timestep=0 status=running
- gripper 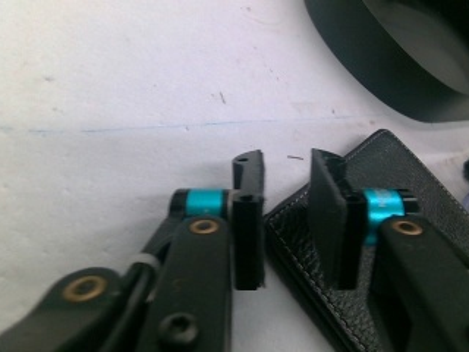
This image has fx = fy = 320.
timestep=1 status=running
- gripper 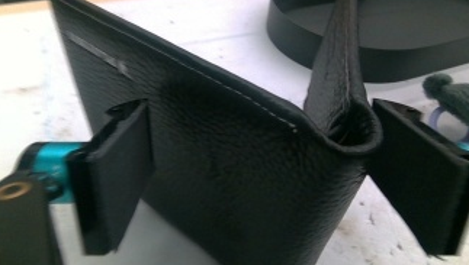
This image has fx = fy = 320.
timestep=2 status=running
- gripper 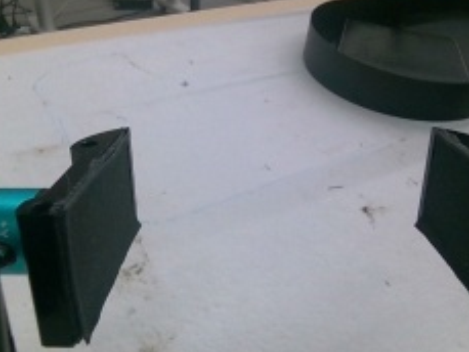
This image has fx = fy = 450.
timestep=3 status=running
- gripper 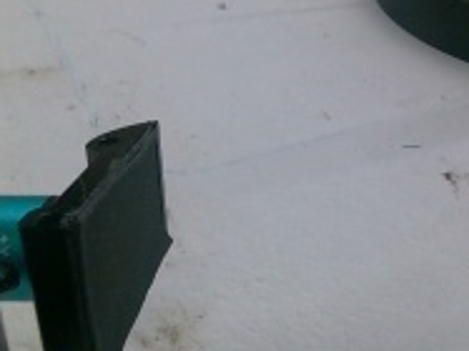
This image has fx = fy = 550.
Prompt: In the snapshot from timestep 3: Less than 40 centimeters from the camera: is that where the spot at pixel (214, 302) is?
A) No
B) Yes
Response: B

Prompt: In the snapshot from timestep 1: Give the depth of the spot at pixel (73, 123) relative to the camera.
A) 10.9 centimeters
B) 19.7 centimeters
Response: B

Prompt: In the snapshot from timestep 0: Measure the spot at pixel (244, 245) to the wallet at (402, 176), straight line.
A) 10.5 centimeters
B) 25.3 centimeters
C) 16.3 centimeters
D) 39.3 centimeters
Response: A

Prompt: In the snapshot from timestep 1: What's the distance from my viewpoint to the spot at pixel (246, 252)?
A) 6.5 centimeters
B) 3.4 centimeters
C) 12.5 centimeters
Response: C

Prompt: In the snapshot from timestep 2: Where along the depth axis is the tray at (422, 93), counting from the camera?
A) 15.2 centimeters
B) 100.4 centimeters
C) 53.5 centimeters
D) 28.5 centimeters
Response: D

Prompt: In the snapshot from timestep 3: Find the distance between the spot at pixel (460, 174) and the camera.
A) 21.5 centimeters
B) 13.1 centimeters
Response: A

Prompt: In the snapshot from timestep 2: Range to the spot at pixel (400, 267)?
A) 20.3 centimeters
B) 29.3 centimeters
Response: A

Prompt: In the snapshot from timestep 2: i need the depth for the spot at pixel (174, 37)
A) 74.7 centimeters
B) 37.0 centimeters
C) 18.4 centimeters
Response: B

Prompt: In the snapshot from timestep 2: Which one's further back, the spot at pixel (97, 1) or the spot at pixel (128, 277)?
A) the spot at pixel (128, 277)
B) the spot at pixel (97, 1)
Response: B

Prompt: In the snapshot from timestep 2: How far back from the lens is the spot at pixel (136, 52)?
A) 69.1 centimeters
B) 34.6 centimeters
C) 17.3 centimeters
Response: B

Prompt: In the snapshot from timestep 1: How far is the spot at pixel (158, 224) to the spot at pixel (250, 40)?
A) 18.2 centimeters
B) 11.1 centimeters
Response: A

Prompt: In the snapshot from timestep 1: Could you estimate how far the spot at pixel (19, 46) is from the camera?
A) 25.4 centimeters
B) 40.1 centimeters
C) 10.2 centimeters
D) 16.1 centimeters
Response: A

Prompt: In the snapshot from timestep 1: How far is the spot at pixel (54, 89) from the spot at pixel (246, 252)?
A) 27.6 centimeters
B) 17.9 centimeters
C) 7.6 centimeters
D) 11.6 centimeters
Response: B

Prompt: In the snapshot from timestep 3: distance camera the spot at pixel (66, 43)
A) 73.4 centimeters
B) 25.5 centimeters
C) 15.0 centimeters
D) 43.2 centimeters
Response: B

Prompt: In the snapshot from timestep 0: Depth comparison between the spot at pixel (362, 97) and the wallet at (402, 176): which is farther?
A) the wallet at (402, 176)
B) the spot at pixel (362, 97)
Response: B

